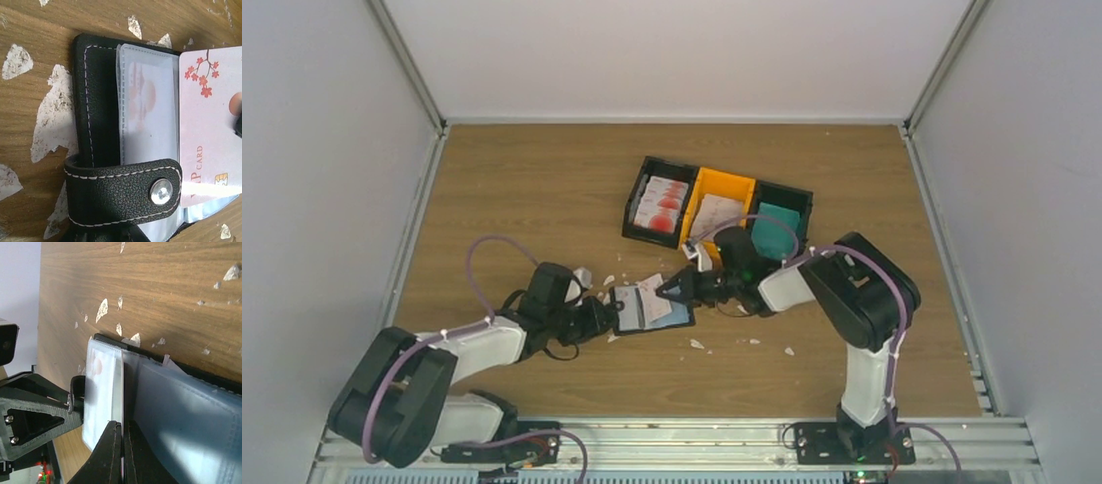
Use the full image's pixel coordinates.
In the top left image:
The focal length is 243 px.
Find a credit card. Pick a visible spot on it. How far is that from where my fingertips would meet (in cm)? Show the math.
Where the fingertips would meet: pixel (103, 236), depth ≈ 9.5 cm
Credit card: pixel (213, 117), depth ≈ 12.6 cm
Ahead = object depth - fingertip depth = 12.6 - 9.5 = 3.1 cm
Right of the fingertips ≈ 5.8 cm
Down from the fingertips ≈ -5.1 cm
Straight-line distance = √(ahead² + right² + down²) = √(3.1² + 5.8² + (-5.1)²) = 8.3 cm
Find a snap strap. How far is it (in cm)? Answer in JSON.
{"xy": [121, 196], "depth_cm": 7.7}
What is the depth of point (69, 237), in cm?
7.5
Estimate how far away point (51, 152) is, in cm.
8.5
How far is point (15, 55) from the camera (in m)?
0.07
